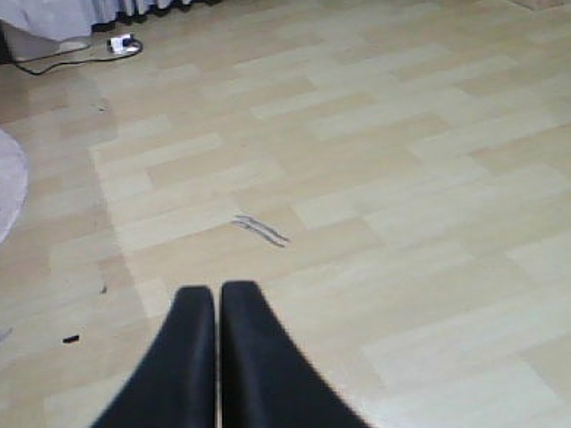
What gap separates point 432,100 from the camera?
87.01 inches

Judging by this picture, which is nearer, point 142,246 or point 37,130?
point 142,246

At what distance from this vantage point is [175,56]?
2.749m

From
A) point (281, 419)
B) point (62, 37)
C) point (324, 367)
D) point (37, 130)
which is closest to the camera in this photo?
point (281, 419)

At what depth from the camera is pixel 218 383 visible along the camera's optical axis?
0.342ft

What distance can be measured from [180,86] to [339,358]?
139.8cm

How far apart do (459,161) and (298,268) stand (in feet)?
1.877

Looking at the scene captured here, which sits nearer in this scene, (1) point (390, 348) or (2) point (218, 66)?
(1) point (390, 348)

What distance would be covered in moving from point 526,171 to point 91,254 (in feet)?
3.535

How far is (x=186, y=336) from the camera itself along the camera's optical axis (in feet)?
0.322

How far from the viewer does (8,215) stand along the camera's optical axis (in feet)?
6.161

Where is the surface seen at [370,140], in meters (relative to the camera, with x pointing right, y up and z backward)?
(0.236, 0.205, -2.050)

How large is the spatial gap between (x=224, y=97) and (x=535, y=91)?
94.7 centimetres

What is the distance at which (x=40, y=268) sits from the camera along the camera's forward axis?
1696 millimetres

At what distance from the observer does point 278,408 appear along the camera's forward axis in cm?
8.2

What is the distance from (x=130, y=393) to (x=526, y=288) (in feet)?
4.935

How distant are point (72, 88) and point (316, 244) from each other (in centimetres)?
136.0

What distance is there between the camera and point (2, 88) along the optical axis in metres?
2.662

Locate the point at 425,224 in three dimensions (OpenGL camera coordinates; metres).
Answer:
(0.317, -0.021, -1.704)

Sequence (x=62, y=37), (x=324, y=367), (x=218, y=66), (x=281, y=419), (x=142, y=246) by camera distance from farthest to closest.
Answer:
(x=62, y=37) → (x=218, y=66) → (x=142, y=246) → (x=324, y=367) → (x=281, y=419)

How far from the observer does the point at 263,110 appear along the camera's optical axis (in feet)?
7.453

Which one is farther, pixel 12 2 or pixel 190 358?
pixel 12 2

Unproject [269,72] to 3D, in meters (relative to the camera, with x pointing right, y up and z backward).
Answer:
(-0.054, 0.498, -2.524)
